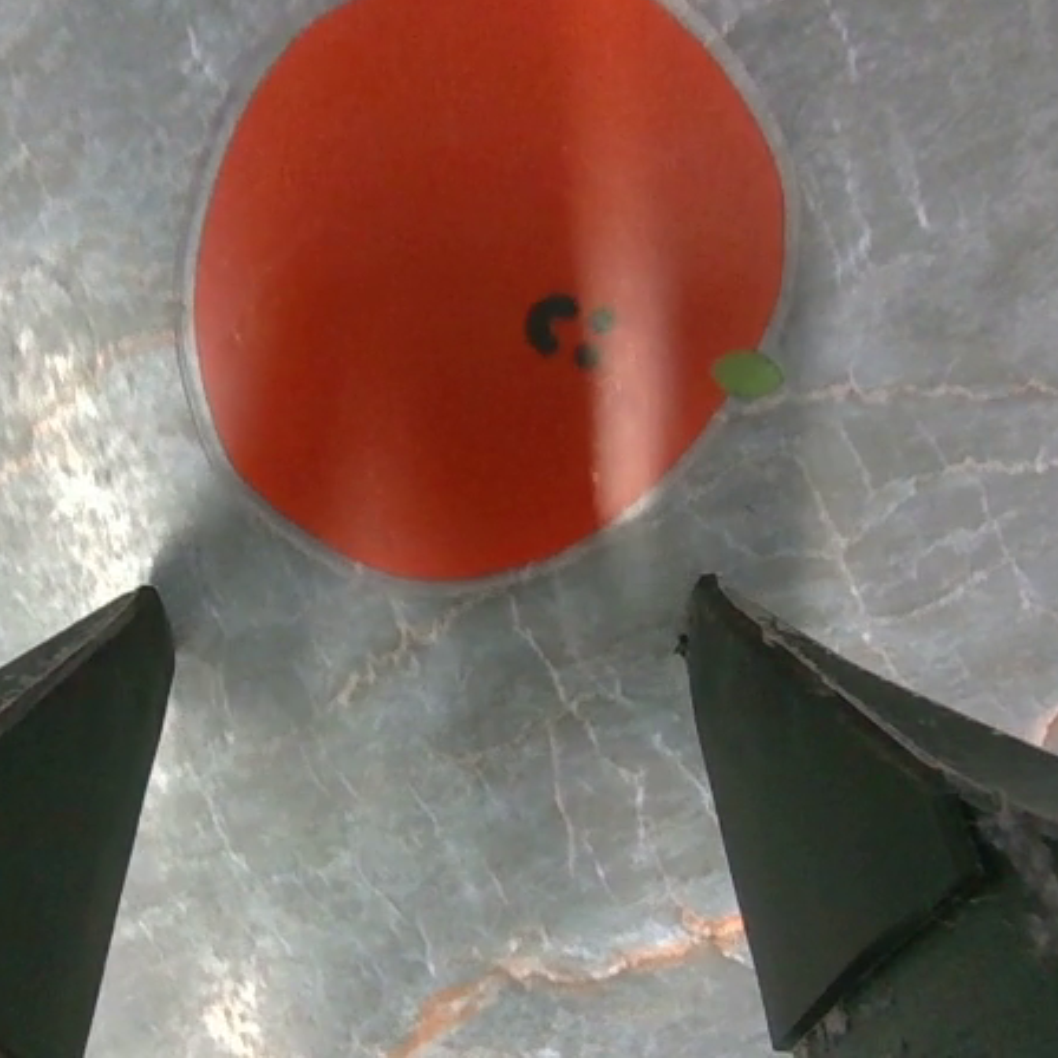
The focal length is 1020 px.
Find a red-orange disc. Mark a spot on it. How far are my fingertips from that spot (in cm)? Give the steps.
Where the fingertips would meet: at (425, 609), depth ≈ 15.0 cm
Red-orange disc: at (501, 159), depth ≈ 13.6 cm
Forward = object depth − fingertip depth = 13.6 − 15.0 = -1.4 cm
Right of the fingertips ≈ 1.0 cm
Down from the fingertips ≈ -6.1 cm
Distance = √(forward² + right² + down²) = √((-1.4)² + 1.0² + (-6.1)²) = 6.3 cm
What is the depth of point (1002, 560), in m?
0.15
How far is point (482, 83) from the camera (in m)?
0.13
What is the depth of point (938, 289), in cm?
14.0
